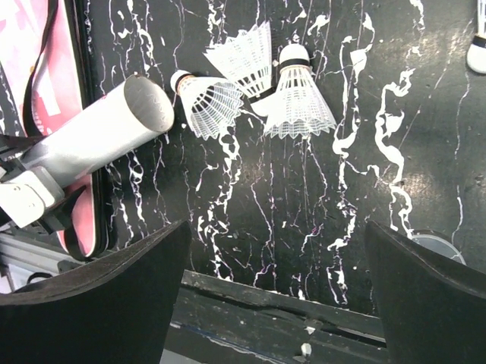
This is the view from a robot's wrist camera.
Question: Tell me which way, left or right, the TCP should go for the white shuttlecock at (209, 115). Reply in plain English.
Answer: Left.

Question: What is the projected distance from the fingertips to the white shuttlecock at (209, 115) along the approach direction? (in mm) Reply in plain English.
Answer: About 194 millimetres.

Question: What is the lateral distance, with direction, from the gripper tips to the long white tube at (128, 117)? (in mm) Reply in plain English.
Answer: For the long white tube at (128, 117): 151 millimetres to the left.

Question: Distance of the long white tube at (128, 117) from the lens? (in mm) Reply in plain English.
Answer: 328 millimetres or so.

